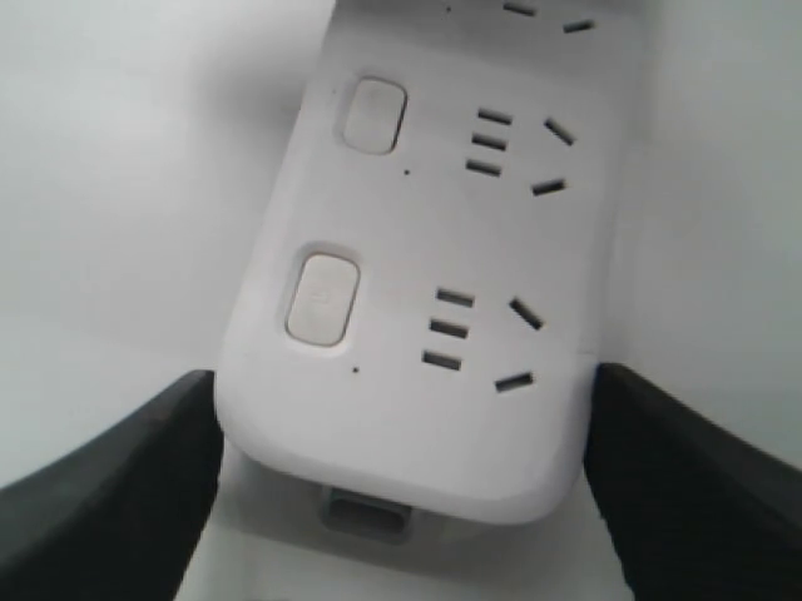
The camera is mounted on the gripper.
I'd like to know the width of the switch located at column 330, row 278.
1.0 centimetres
Tell me how long the switch located at column 330, row 278 is, end to end.
1.6 centimetres
